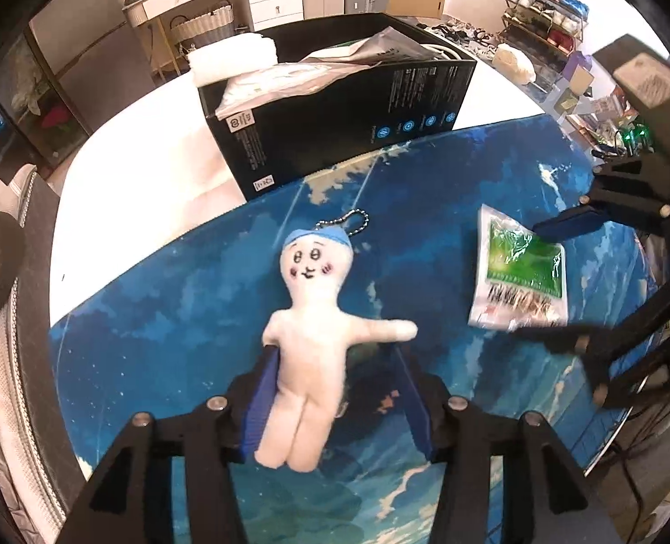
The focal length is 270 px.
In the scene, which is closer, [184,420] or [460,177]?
[184,420]

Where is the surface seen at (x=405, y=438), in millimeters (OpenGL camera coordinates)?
(35, -81, -110)

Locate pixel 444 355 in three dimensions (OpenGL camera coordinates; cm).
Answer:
(5.6, -4.2, -12.5)

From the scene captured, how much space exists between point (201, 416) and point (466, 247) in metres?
0.155

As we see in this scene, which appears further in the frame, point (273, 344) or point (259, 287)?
point (259, 287)

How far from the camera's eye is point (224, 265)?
0.144 metres

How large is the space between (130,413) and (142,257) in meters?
0.103

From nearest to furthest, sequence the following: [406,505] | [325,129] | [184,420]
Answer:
[184,420], [406,505], [325,129]

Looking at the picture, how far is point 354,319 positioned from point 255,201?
0.097 metres

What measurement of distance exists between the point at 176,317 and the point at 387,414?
12.5cm

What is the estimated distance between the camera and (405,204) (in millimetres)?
156

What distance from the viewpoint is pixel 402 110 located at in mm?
144

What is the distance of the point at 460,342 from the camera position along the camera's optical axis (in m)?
0.127

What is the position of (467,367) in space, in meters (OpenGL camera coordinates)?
(0.069, -0.049, -0.122)

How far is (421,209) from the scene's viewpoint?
0.510ft

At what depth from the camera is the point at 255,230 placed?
15.1 centimetres

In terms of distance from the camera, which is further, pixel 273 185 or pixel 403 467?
pixel 273 185

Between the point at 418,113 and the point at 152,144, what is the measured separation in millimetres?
232

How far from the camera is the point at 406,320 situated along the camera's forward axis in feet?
0.431

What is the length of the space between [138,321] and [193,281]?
4.7cm

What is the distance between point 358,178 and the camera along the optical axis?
16.3 centimetres

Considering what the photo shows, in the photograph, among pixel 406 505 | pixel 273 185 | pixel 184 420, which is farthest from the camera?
pixel 273 185

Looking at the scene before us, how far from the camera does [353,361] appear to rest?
125 mm
